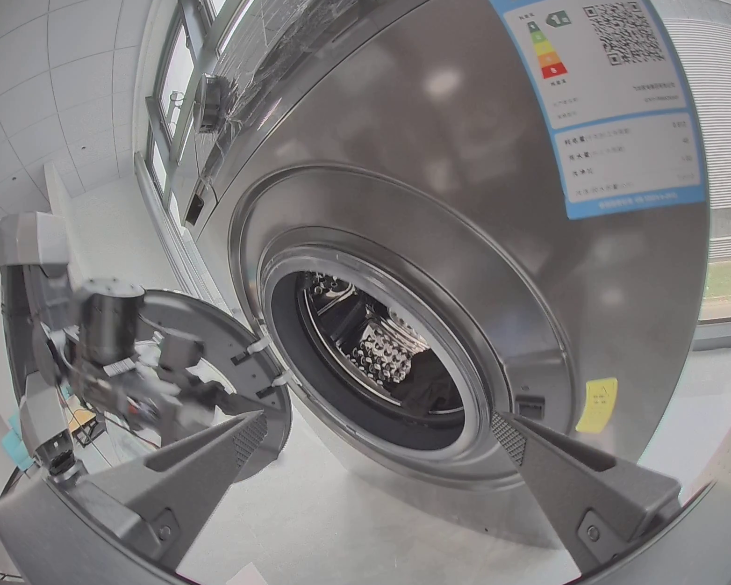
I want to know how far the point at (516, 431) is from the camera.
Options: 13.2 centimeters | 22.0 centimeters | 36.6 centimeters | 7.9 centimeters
7.9 centimeters
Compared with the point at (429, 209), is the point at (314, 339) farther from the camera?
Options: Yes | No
Yes
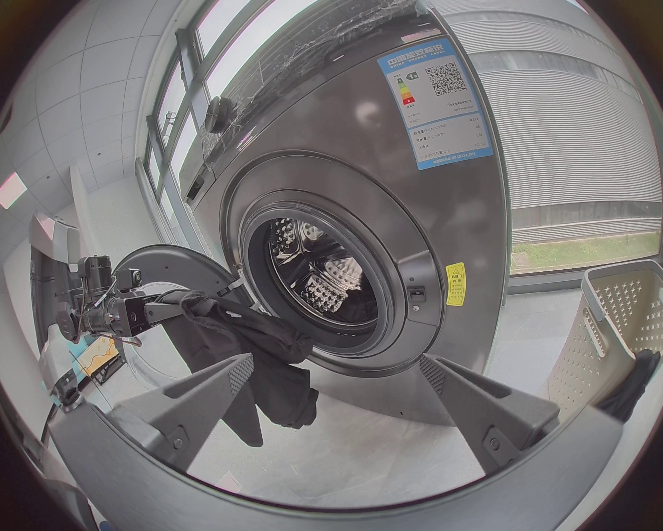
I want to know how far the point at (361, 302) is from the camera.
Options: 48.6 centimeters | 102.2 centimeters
48.6 centimeters
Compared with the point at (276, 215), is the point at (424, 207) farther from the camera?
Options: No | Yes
No
